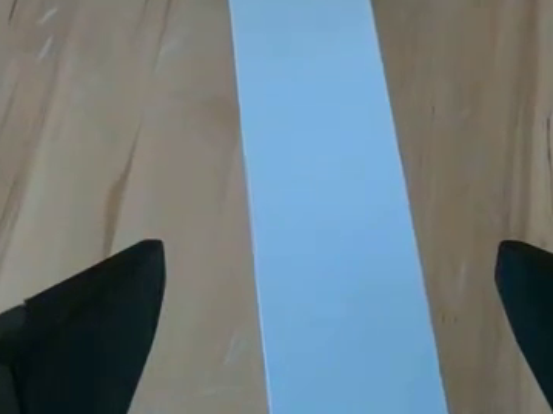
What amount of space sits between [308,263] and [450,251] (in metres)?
0.08

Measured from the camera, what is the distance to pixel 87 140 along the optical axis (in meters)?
0.22

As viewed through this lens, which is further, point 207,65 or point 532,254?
point 207,65

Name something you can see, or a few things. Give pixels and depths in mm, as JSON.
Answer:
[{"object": "flat white lid", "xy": [328, 217], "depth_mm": 151}]

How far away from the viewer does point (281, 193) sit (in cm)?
15.4

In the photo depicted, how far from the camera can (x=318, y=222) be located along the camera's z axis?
151 millimetres

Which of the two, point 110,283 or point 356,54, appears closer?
point 110,283

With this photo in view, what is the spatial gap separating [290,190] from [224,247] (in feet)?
0.20

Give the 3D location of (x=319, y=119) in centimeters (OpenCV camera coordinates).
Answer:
(1.4, -2.8, 15.8)

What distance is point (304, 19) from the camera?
167 millimetres

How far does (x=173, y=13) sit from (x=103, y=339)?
192mm

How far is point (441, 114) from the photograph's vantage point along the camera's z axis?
0.697 feet

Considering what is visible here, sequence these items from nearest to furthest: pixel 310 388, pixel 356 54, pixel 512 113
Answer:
pixel 310 388
pixel 356 54
pixel 512 113

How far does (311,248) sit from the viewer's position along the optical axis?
0.15 m

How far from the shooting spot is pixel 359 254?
0.15 meters

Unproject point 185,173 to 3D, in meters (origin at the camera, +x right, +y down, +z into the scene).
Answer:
(-0.039, -0.015, 0.216)

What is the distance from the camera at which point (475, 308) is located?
0.19m

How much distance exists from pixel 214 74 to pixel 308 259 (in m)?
0.11
